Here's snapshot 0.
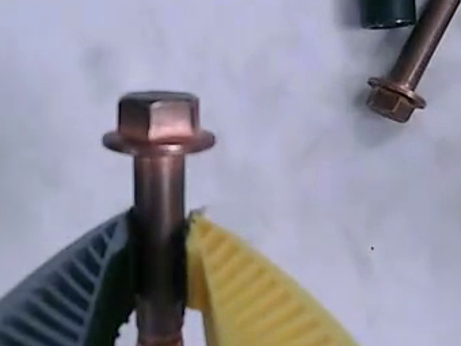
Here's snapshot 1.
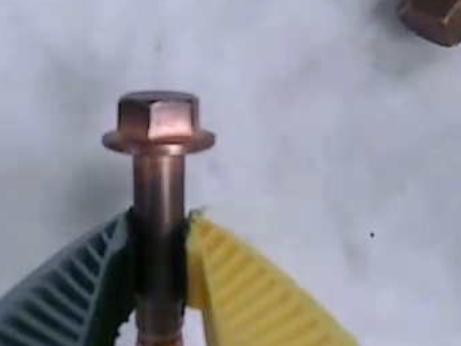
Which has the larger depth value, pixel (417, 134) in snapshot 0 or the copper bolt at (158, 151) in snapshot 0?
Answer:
Pixel (417, 134) in snapshot 0
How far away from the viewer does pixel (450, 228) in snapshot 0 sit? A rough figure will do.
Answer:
About 0.22m
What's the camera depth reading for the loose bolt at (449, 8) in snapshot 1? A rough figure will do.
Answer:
About 0.13m
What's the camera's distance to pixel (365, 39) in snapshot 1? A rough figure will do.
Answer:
About 0.14m
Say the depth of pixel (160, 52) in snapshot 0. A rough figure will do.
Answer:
About 0.22m
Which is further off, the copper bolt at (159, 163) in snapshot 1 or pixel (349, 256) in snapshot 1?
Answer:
Pixel (349, 256) in snapshot 1
